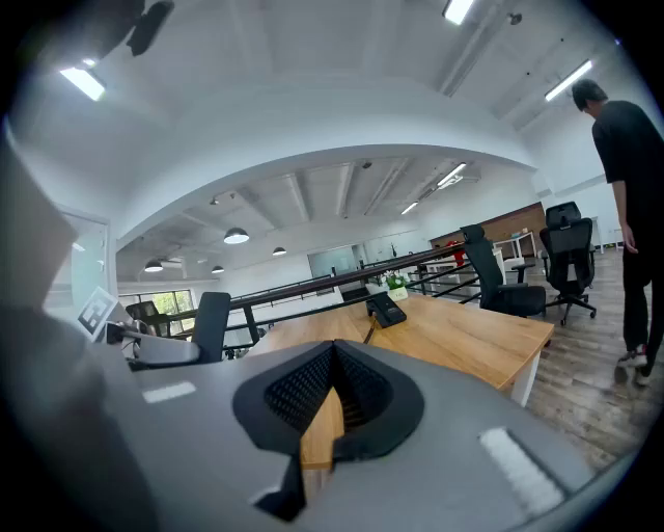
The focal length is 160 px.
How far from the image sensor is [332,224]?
20.210ft

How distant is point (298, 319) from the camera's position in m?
1.054

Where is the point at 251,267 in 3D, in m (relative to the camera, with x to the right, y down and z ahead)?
(-3.283, 0.155, 5.740)

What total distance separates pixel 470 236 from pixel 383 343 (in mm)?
1311

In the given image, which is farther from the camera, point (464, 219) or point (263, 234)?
point (263, 234)

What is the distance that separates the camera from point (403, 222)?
6.198 m

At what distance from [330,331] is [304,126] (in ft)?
5.814

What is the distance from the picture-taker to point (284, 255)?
5.892m

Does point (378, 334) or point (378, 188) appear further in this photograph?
point (378, 188)

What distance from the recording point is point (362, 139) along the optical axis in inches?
50.44

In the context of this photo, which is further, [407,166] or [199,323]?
[407,166]

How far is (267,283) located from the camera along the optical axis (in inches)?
228.22

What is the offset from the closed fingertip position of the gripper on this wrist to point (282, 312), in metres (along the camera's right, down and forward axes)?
(-1.949, 1.753, 5.439)

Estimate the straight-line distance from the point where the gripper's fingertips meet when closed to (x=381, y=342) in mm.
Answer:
486

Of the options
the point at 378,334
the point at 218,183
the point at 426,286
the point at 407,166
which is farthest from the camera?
the point at 407,166

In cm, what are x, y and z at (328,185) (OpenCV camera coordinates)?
(-20.4, -226.5, 428.8)

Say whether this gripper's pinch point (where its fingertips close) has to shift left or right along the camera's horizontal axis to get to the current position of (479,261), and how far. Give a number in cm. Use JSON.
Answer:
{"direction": "right", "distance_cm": 122.3}

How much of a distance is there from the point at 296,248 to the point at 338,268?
1858 mm

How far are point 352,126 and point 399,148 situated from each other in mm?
540

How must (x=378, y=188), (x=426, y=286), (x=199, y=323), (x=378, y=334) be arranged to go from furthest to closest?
(x=378, y=188), (x=426, y=286), (x=378, y=334), (x=199, y=323)

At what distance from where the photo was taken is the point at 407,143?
1312mm

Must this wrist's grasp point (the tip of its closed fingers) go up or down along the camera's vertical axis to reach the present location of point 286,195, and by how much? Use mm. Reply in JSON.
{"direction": "up", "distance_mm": 2036}

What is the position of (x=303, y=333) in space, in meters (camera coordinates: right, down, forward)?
(-0.167, 0.364, 0.777)

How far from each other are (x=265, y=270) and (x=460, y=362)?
6.298 meters

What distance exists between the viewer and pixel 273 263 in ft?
19.185

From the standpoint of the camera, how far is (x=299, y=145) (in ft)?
4.060

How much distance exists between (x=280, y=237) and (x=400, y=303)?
5.785m
